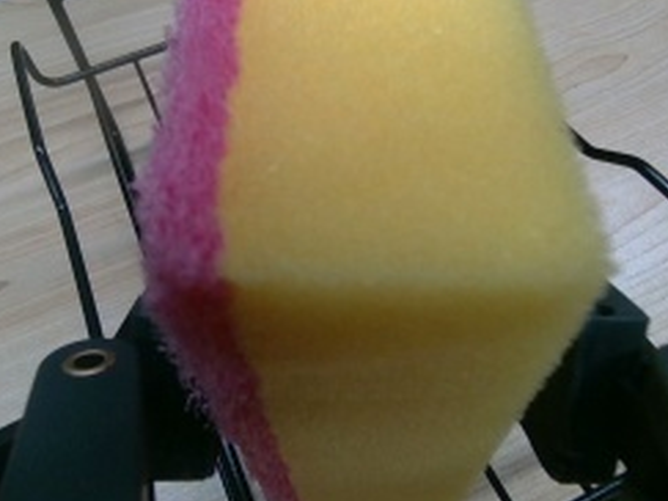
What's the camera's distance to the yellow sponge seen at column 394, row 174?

4.1 centimeters

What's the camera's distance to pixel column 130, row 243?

21.0 centimeters

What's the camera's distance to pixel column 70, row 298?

19.8 centimeters

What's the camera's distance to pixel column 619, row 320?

7.9 centimeters

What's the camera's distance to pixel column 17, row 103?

24.9 centimeters

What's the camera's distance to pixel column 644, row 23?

26.8 centimeters

